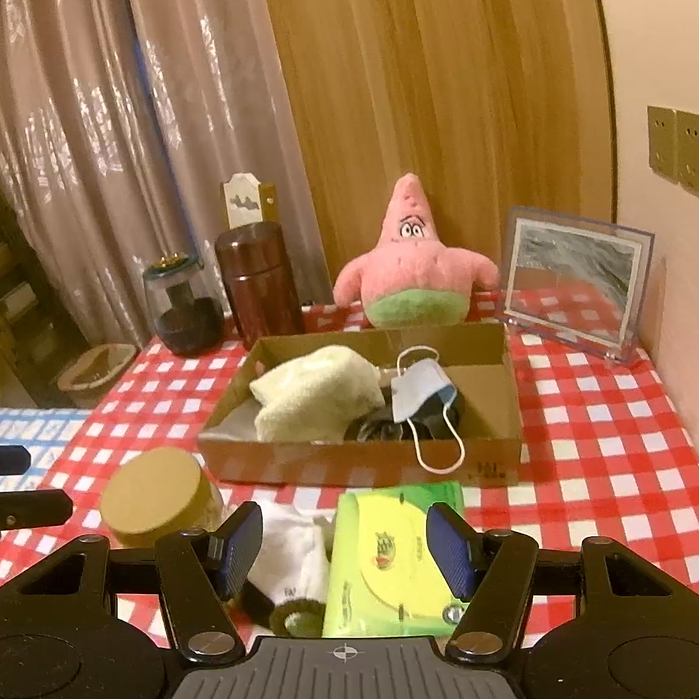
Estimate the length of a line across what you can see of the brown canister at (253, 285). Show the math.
Physical size ≈ 10.5 cm
Opposite edges: (227, 292), (292, 275)
Size in the image = √((292 - 227)² + (292 - 275)²) = 67 px
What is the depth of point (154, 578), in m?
0.089
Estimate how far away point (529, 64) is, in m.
0.492
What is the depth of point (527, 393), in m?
0.525
